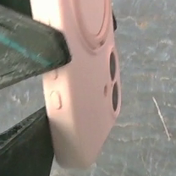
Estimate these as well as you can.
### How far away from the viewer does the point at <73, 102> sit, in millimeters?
About 129 mm.

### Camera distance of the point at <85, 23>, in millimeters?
132 mm from the camera.

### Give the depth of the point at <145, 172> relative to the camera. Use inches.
Roughly 17.1 in.

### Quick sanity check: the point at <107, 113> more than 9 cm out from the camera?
yes

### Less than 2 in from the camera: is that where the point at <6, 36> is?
no

